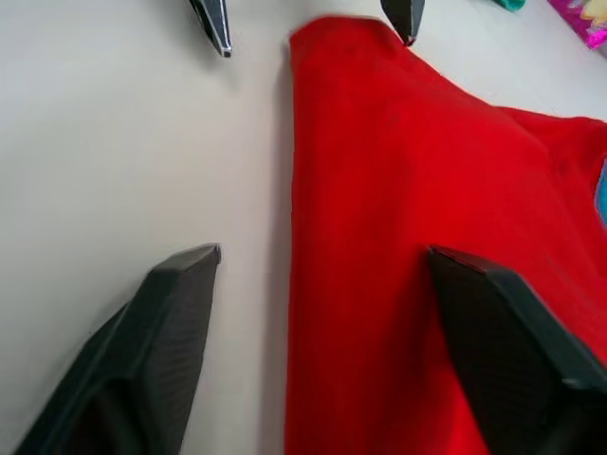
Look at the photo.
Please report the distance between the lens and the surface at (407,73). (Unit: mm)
170 millimeters
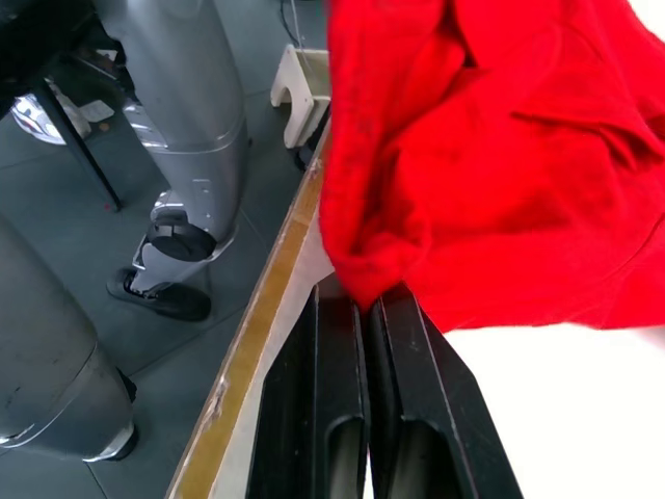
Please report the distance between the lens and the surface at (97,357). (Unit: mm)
309 millimeters
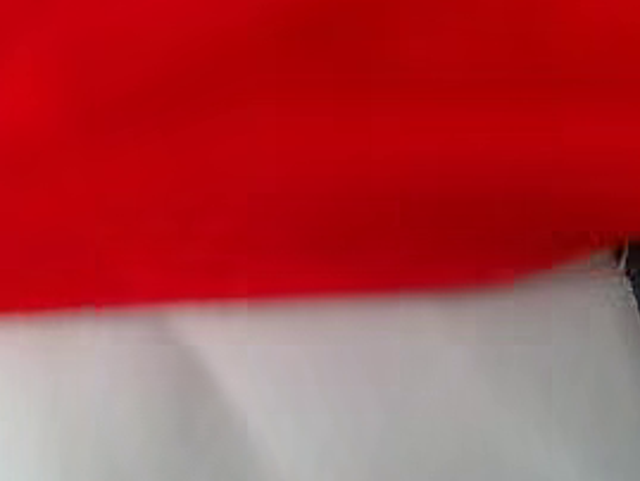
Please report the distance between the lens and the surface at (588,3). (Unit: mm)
101 millimeters
